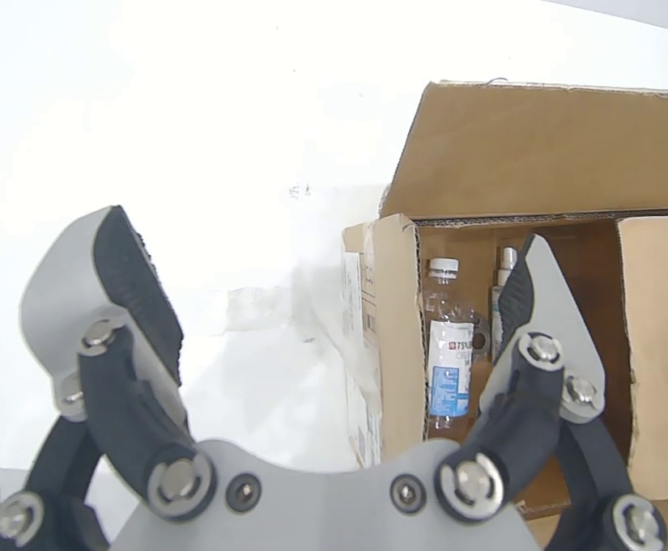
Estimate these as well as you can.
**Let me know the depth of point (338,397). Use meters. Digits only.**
0.458

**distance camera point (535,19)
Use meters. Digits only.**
0.457

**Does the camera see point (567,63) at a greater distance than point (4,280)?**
yes

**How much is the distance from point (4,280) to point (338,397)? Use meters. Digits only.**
0.378

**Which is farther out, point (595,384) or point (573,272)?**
point (573,272)

